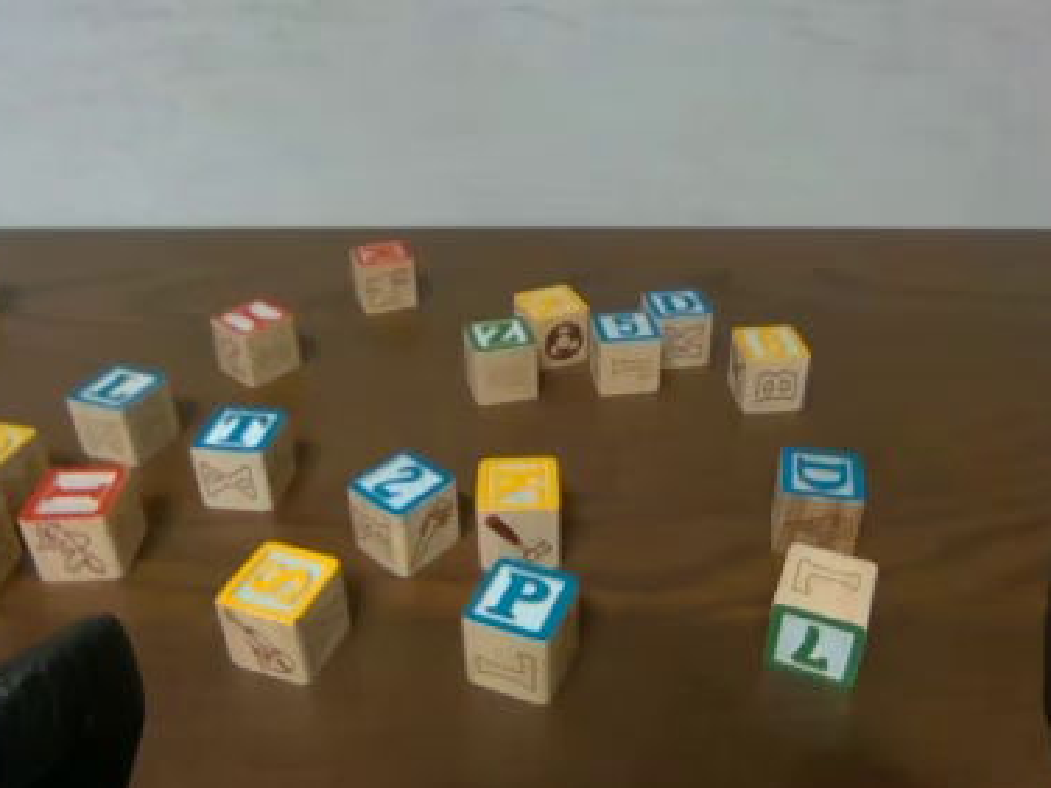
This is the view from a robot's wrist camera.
**Question:** Would shifting the yellow-faced cube @ x=767, y=370 to the right, in the camera's view, reduce its clearance from the patterned cube @ x=401, y=495?
**Answer:** no

**Question:** If the yellow-faced cube @ x=767, y=370 tows the patterned cube @ x=401, y=495 behind it, which way is the pair heading in the image, right or left?
**Answer:** right

**Question:** Taking image rows numbered from the top, is the row of the patterned cube @ x=401, y=495 minus the row of the yellow-faced cube @ x=767, y=370 positive or negative?
**Answer:** positive

